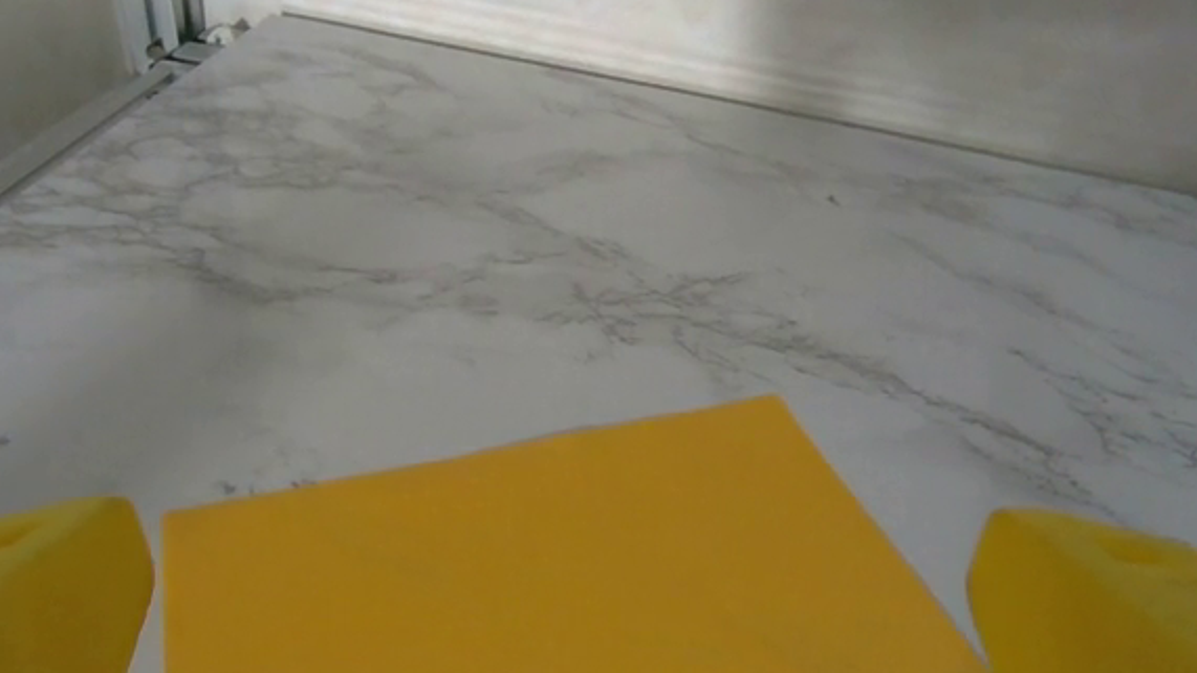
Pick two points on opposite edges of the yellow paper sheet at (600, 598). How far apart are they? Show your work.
Actual span ≈ 20.3 cm
Edge pixels: (166, 598), (931, 598)
Span in pixels = 931 - 166 = 765 px
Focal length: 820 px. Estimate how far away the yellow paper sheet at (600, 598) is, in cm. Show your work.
Distance from the camera = focal length * actual span / span in pixels = 820 * 20.3 / 765 = 21.8 cm
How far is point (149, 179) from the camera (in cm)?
34.3
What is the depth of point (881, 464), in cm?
26.6
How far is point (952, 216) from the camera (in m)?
0.40
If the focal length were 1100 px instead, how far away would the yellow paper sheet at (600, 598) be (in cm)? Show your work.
Distance from the camera = focal length * actual span / span in pixels = 1100 * 20.3 / 765 = 29.2 cm
